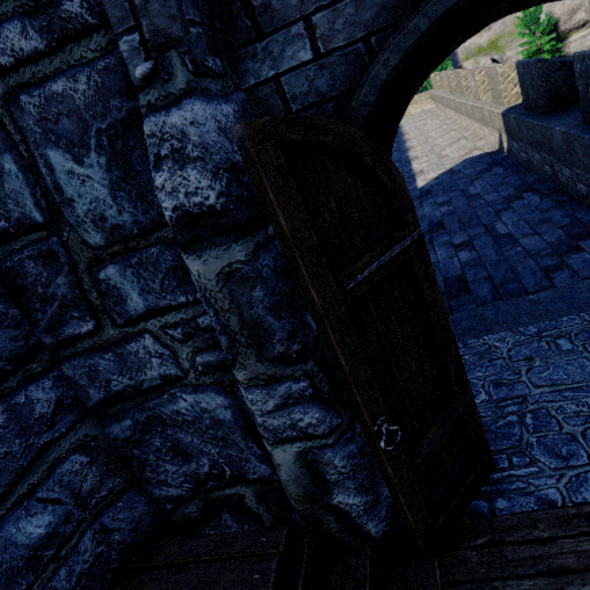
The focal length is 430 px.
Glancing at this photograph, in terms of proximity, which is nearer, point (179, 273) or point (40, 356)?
point (179, 273)

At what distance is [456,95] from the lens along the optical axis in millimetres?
17108

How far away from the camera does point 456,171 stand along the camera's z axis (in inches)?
417

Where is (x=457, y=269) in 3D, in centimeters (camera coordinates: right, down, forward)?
(228, -37, 586)

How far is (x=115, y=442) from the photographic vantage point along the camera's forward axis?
2819 mm

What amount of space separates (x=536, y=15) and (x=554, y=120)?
50.7 metres

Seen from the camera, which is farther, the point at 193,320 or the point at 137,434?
the point at 137,434

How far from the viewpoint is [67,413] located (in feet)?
8.63

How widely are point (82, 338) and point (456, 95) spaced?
61.0ft

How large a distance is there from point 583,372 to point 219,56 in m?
3.44

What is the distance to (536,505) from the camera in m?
2.62

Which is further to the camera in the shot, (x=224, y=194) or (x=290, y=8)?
(x=290, y=8)

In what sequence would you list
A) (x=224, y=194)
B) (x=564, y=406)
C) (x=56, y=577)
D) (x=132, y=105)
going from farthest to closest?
1. (x=564, y=406)
2. (x=56, y=577)
3. (x=132, y=105)
4. (x=224, y=194)

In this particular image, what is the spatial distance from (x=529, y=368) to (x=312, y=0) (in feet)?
10.6

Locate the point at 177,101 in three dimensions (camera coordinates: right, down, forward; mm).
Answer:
(-469, -788, 1759)

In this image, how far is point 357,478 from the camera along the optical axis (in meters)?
2.42

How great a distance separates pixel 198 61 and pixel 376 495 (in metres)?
2.41

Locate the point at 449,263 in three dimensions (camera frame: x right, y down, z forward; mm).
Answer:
(2254, -462, 6098)

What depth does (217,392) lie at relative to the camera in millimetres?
2627

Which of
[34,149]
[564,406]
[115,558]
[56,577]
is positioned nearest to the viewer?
[34,149]

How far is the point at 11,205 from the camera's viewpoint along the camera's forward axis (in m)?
2.30

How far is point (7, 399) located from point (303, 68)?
228 cm

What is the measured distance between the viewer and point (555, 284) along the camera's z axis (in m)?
4.61
